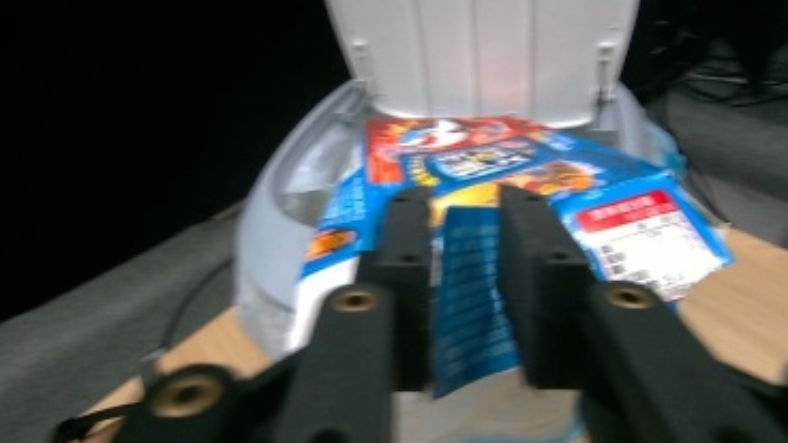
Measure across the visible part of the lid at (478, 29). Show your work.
Real size ~ 16.8 cm
Endpoints: (335, 29), (630, 29)
Size in the image = 630 - 335 = 295 px
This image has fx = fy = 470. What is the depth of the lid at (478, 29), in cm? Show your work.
Depth = focal length * real size / size in the image = 470 * 16.8 / 295 = 26.8 cm
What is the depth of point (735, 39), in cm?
169.8
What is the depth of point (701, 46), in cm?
185.4
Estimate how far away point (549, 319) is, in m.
0.078
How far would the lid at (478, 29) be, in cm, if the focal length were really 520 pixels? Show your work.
Depth = focal length * real size / size in the image = 520 * 16.8 / 295 = 29.6 cm
